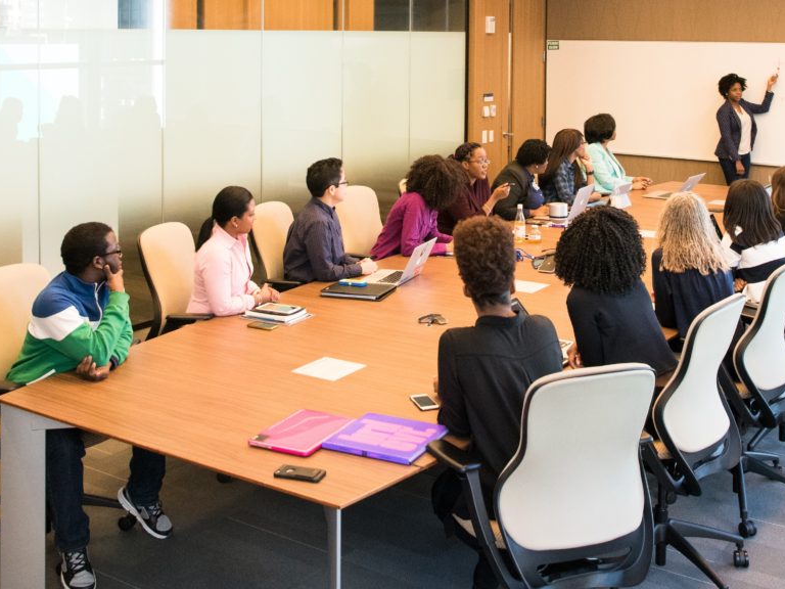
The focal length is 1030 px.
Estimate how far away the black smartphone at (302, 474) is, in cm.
283.4
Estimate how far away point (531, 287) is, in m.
5.15
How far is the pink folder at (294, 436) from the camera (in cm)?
311.5
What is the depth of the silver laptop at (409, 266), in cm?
521.5
